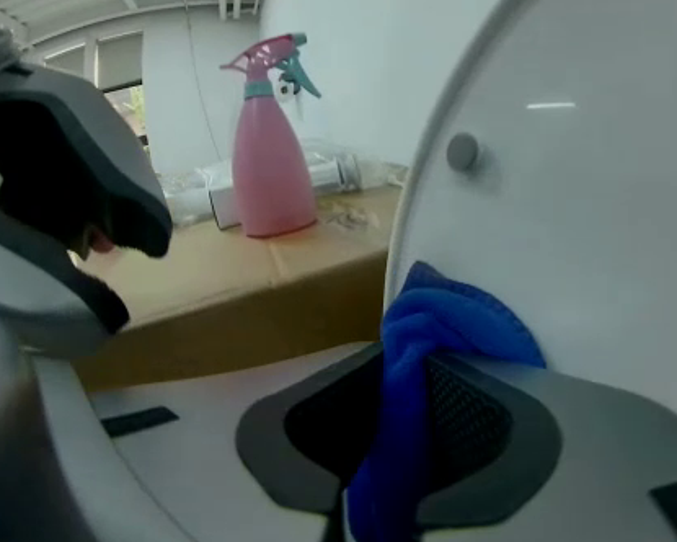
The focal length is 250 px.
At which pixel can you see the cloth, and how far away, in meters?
(442,324), 0.099 meters

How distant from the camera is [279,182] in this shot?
239 millimetres

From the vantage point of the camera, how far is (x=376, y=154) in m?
0.605

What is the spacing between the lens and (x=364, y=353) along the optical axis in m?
0.104

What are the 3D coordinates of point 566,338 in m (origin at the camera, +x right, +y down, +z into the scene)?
(0.073, 0.027, 0.060)

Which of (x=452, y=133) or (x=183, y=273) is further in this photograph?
(x=183, y=273)

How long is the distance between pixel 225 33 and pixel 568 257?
401.0 cm

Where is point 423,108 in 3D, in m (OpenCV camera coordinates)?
(0.150, -0.311, 0.388)

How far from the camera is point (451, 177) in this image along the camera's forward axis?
85 millimetres

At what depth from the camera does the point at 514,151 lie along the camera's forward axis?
0.058m

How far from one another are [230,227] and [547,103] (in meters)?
0.327

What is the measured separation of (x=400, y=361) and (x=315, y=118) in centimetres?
115.9

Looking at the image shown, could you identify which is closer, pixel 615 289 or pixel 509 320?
pixel 615 289

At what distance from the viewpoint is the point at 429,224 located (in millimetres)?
103

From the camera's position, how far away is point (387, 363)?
10.4 centimetres

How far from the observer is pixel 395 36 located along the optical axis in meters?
0.381

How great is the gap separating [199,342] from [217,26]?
157.35 inches

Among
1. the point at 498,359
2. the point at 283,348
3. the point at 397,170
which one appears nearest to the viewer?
the point at 498,359
